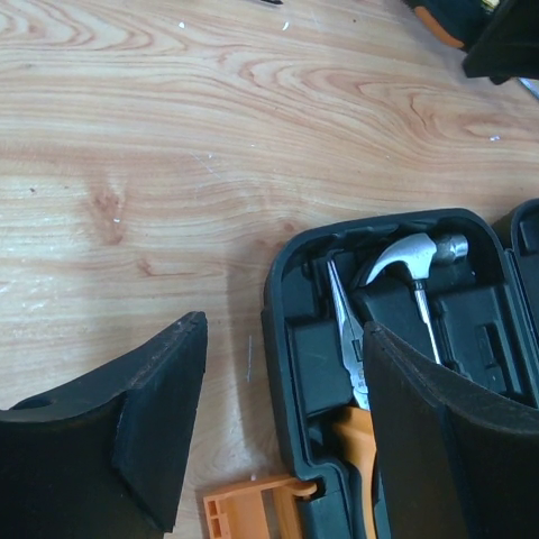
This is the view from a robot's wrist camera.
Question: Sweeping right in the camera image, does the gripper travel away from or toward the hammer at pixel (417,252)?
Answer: Toward

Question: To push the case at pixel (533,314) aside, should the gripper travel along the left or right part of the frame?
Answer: Right

